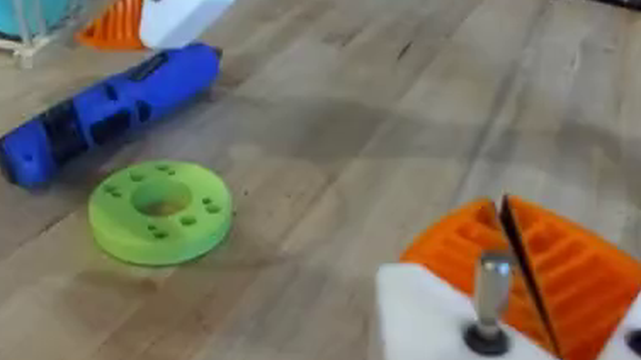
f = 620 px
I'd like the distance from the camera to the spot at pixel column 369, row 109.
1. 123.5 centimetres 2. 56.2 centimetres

2

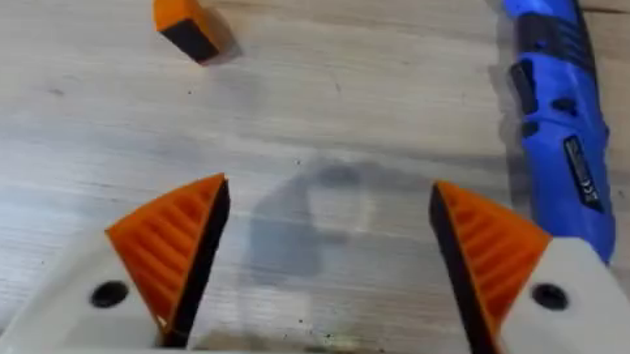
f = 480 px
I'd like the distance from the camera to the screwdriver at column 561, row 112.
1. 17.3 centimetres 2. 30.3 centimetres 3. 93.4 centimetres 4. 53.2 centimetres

2

